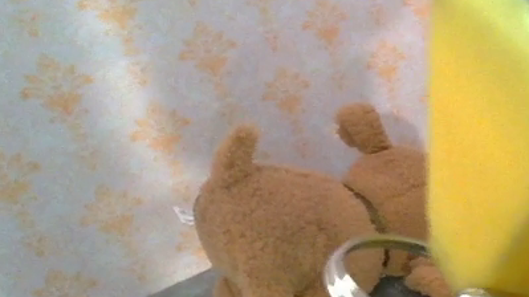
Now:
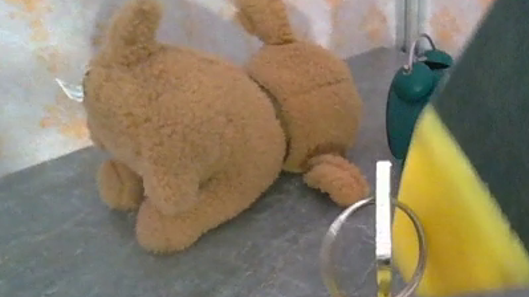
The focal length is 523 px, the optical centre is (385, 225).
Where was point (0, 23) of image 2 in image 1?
[146, 166]
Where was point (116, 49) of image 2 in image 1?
[217, 175]
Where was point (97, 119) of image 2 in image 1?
[204, 239]
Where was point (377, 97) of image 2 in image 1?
hidden
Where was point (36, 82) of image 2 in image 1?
[173, 212]
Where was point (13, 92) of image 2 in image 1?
[155, 222]
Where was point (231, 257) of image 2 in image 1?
out of view
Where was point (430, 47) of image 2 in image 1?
out of view
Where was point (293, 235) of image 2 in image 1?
out of view
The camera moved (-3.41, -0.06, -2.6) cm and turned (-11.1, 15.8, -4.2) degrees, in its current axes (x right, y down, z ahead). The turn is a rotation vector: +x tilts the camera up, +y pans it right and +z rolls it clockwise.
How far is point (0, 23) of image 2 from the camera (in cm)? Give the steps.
Match in image 1: (146, 166)
Lens distortion: too large to triangulate
Estimated depth ≈ 44.4 cm
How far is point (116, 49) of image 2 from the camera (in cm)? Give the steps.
Match in image 1: (217, 175)
Lens distortion: small
Corrected for the turn = (217, 175) rotated by (11.1, -15.8, 4.2) degrees = (34, 33)
Disparity in x = 34 - 116 = -82 px
Pixels from centre = 34 - 385 = -351 px
Depth = (focal length · move right - pixels from centre · move ahead) / disparity = (523 · (-3.41) - (-351) · (-2.6)) / (-82) = (-1783.43 - 912.6) / (-82) = -2696.03 / (-82) = 32.9 cm
